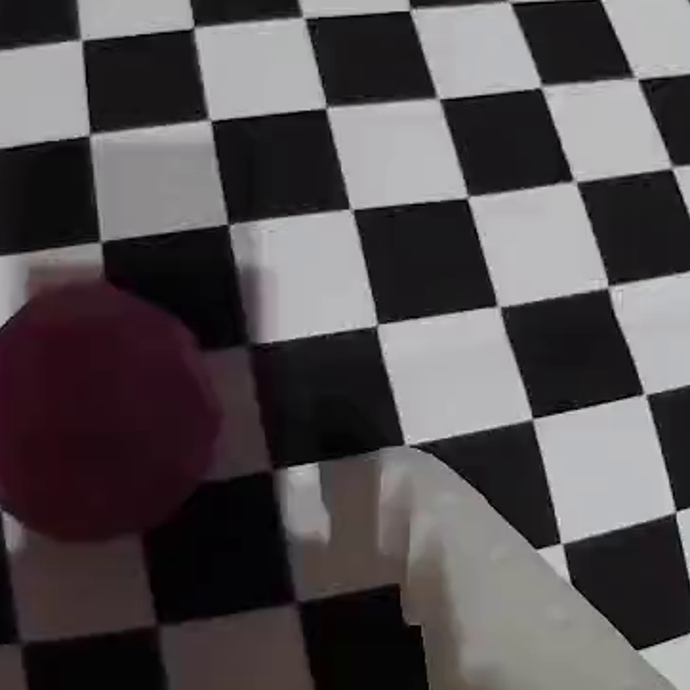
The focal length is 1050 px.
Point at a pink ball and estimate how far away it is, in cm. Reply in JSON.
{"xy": [90, 403], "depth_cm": 12.6}
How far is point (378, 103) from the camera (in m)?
0.18
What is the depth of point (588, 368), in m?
0.16
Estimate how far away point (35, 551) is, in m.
0.15
